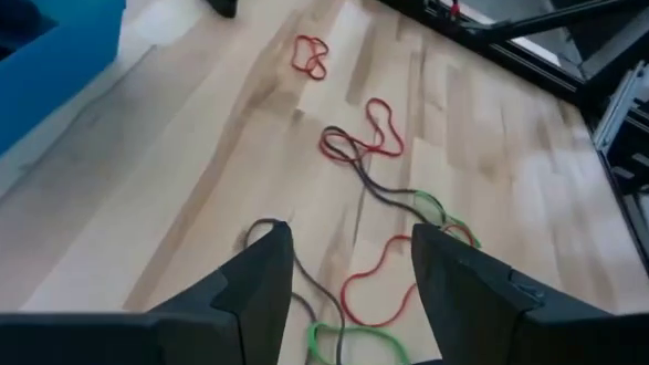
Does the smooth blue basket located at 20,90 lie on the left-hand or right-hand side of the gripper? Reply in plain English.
The smooth blue basket located at 20,90 lies to the gripper's left.
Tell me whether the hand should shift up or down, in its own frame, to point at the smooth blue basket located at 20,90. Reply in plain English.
In the end effector's frame, the vertical direction toward the smooth blue basket located at 20,90 is up.
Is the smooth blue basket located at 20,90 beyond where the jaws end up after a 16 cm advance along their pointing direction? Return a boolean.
False
